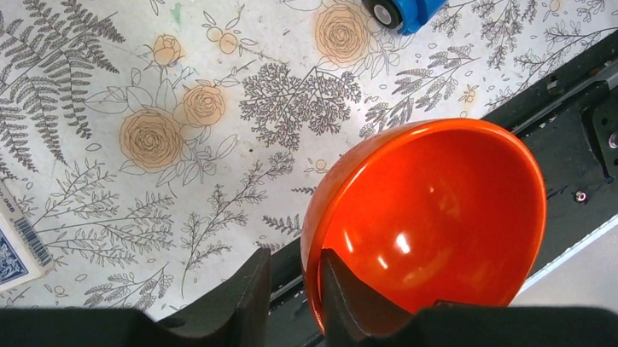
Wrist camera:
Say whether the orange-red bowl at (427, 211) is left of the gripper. No
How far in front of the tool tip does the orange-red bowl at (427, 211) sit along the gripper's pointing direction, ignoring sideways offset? 0.033 m
